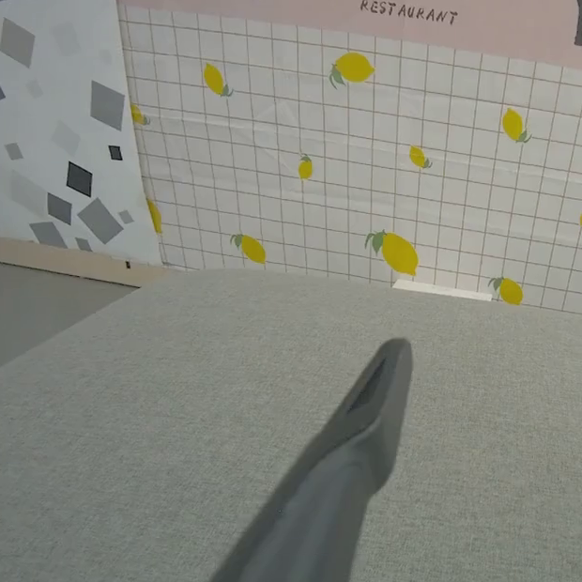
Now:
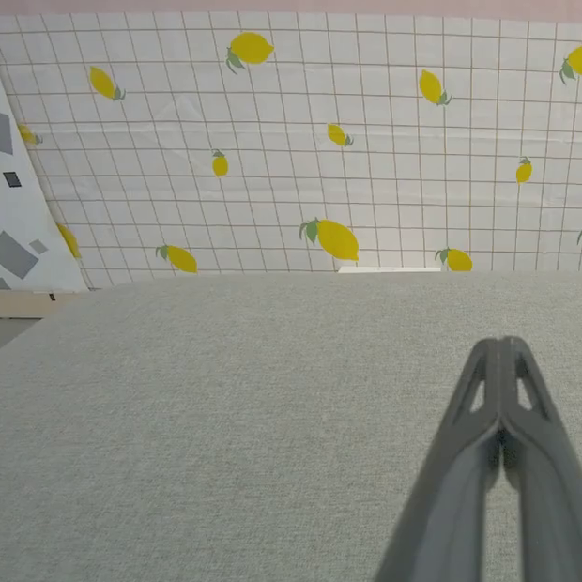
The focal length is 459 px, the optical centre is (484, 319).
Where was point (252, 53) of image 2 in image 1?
[354, 72]
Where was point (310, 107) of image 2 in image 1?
[397, 128]
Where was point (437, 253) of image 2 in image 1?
[491, 281]
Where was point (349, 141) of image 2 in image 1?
[428, 164]
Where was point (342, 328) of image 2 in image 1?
[412, 345]
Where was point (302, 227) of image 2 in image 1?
[369, 237]
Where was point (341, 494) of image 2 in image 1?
[406, 505]
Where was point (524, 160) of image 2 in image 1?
out of view
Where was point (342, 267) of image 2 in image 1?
[399, 279]
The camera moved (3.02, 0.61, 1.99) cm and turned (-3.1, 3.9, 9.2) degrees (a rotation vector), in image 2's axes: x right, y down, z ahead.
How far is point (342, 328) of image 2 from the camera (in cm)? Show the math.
Same point in image 1: (412, 345)
Lens distortion: small
With the camera's turn undone = (412, 345) rotated by (3.1, -3.9, -9.2) degrees = (383, 334)
Shift in x = 383 - 342 = 41 px
Pixels from centre = 383 - 484 = -101 px
Depth = (focal length * move right - pixels from centre * move ahead) / shift = (459 * 3.02 - (-101) * 1.99) / 41 = (1386.18 - (-200.99)) / 41 = 1587.17 / 41 = 38.7 cm
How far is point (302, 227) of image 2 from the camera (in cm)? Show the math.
Same point in image 1: (369, 237)
Lens distortion: small
With the camera's turn undone = (369, 237) rotated by (3.1, -3.9, -9.2) degrees = (320, 232)
Shift in x = 320 - 302 = 18 px
Pixels from centre = 320 - 484 = -164 px
Depth = (focal length * move right - pixels from centre * move ahead) / shift = (459 * 3.02 - (-164) * 1.99) / 18 = (1386.18 - (-326.36)) / 18 = 1712.54 / 18 = 95.1 cm
